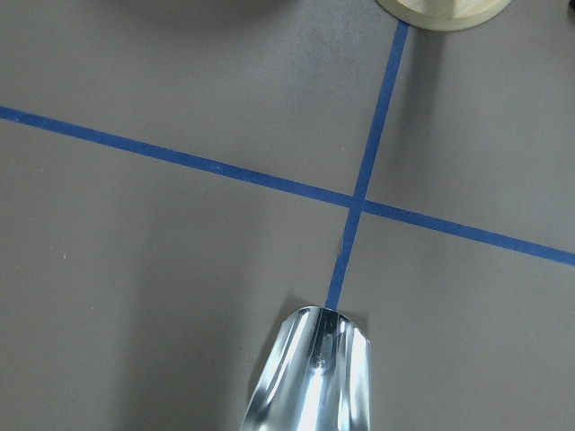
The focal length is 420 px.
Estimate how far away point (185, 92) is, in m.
0.342
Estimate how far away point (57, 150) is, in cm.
33.8
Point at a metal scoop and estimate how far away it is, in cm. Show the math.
Pixel: (312, 388)
Endpoints: (264, 368), (368, 368)
Apparent span = 368 - 264 = 104 px
True span ≈ 8.1 cm
Distance = focal length · true span / apparent span = 420 · 8.1 / 104 = 32.7 cm
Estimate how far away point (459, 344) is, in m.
0.339
